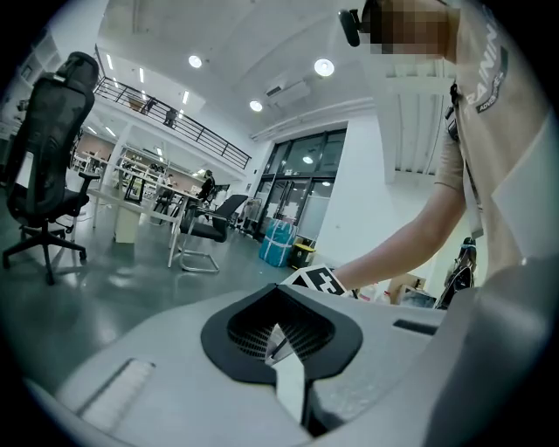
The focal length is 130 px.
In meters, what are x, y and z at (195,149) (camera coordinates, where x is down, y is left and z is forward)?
(-2.835, 3.219, 4.262)

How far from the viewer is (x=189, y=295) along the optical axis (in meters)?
0.858

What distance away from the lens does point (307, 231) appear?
3648mm

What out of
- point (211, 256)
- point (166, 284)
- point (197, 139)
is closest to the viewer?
point (166, 284)

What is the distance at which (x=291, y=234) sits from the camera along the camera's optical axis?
8.411 feet

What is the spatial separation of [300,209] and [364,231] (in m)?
1.979

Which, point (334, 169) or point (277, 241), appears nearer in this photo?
point (277, 241)

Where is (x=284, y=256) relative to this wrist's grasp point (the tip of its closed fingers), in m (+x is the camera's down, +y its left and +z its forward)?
(0.639, -0.126, 2.487)

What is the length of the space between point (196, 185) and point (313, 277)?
9.255 m

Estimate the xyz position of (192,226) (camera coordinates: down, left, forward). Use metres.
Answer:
(0.042, 0.793, 1.102)

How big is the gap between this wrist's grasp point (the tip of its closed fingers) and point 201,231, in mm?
1335

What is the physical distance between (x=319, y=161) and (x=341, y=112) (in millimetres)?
1847

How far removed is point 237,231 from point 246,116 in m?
5.256

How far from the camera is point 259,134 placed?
5.588 metres

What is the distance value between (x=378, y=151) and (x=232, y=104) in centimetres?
579.5

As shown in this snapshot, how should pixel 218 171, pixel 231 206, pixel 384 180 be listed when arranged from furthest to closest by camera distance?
pixel 218 171 → pixel 384 180 → pixel 231 206

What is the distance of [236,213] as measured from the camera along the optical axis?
5465 mm

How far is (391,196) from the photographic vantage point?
212.6cm

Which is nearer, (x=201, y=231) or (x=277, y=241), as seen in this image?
(x=201, y=231)

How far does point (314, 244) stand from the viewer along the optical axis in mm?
3187

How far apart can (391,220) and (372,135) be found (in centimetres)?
225.4

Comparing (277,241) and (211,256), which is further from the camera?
(277,241)

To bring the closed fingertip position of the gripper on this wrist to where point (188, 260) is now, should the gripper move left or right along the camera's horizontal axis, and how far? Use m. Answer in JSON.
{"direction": "left", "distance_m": 1.099}

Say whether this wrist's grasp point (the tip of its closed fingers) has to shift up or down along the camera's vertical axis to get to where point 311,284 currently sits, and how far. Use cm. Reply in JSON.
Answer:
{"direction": "down", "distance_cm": 2.9}

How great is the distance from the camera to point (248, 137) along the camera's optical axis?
5.910m

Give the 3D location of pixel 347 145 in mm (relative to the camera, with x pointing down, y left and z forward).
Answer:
(-2076, -1876, 3011)

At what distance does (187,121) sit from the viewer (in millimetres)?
3937
